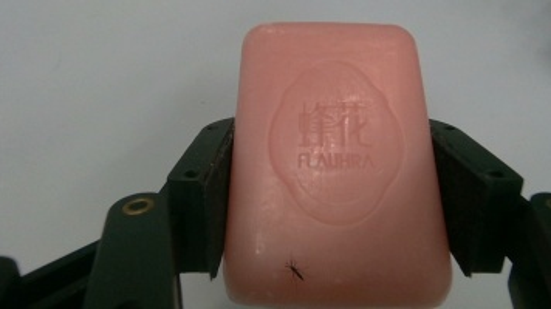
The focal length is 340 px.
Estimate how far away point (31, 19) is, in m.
0.186
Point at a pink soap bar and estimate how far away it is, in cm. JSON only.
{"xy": [338, 243], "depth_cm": 7.3}
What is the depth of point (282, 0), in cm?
19.9
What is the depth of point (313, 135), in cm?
8.1
